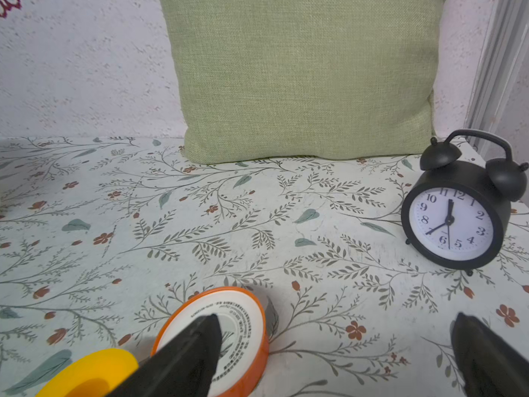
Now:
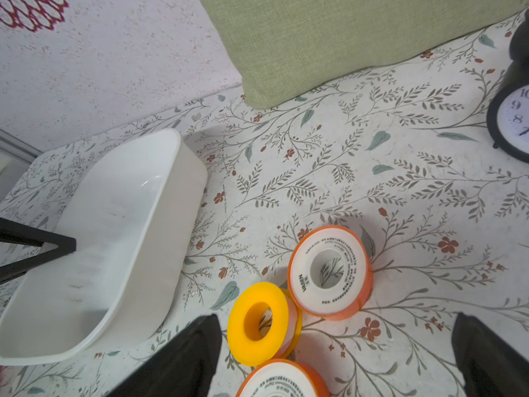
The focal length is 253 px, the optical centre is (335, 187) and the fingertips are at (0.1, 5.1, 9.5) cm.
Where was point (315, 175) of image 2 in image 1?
[233, 236]
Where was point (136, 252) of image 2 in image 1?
out of view
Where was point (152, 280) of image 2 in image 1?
out of view
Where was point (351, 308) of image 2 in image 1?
[228, 396]
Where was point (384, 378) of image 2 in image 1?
out of view
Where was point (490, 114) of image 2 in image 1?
[404, 211]
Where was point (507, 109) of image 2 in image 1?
[416, 209]
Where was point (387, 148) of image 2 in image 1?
[314, 225]
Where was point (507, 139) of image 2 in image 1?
[416, 235]
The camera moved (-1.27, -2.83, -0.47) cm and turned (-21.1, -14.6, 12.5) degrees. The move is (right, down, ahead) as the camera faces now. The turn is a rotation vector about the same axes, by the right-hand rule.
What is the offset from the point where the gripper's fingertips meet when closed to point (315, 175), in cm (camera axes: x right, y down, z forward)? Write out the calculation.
Same point in image 1: (233, 236)
Lens distortion: small, but non-square pixels can throw off triangulation
Depth ≈ 30.3 cm
Right of the camera = (x − centre x) × depth / focal length = (315 − 335) × 30.3 / 253 = -2.4 cm
Down from the camera = (y − centre y) × depth / focal length = (175 − 187) × 30.3 / 253 = -1.4 cm
Offset = (right, down, depth) − fingertips = (-2.4, -1.4, 30.3) − (0.1, 5.1, 9.5) = (-2.5, -6.5, 20.8) cm
Between the fingers? no
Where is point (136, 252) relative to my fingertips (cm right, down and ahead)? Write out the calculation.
Same point in image 1: out of view, so can't triangulate
Depth ≈ 23.5 cm
Right of the camera ≈ -18.6 cm
Down from the camera ≈ 5.6 cm
Offset = (right, down, depth) − fingertips = (-18.6, 5.6, 23.5) − (0.1, 5.1, 9.5) = (-18.7, 0.5, 14.0) cm
Between the fingers? no
